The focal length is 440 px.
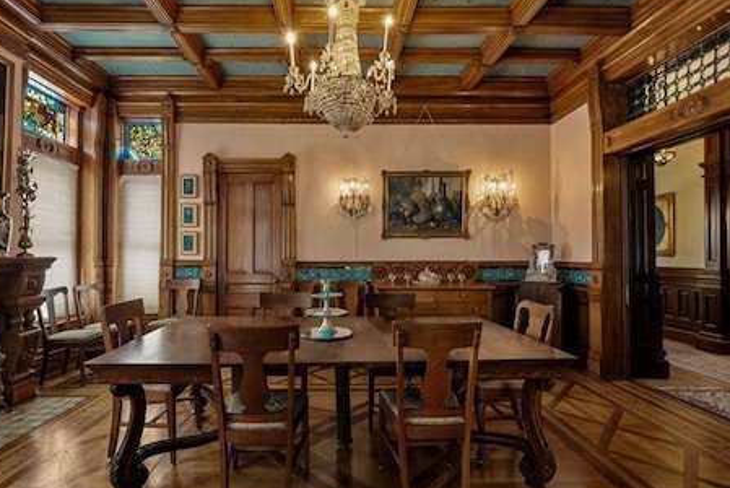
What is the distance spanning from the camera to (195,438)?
2.62 m

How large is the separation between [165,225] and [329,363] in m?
4.53

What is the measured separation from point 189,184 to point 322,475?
15.0 feet

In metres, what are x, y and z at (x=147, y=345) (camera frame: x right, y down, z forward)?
(-1.34, 0.62, 2.63)

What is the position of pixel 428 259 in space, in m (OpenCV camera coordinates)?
(0.87, 0.22, 6.25)

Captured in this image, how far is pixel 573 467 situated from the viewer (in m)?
2.94

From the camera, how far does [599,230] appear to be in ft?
17.0

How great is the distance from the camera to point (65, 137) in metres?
5.43

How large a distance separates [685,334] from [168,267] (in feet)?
25.7

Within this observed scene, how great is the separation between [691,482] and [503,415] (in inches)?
46.2

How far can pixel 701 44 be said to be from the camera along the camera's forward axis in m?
4.19

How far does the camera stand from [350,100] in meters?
3.23

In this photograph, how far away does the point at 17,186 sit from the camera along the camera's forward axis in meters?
4.00

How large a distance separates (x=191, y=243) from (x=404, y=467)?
473 cm

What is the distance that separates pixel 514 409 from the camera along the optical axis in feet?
9.88

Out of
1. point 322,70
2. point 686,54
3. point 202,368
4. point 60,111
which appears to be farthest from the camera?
point 60,111

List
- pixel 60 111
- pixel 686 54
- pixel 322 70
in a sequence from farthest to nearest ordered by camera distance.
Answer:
1. pixel 60 111
2. pixel 686 54
3. pixel 322 70

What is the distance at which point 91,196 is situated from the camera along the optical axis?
564 centimetres

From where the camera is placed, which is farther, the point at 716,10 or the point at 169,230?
the point at 169,230

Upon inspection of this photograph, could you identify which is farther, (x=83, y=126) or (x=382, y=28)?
(x=83, y=126)

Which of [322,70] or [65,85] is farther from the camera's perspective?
[65,85]

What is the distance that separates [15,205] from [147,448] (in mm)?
3000

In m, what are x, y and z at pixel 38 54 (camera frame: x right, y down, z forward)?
(-3.49, -2.02, 4.57)
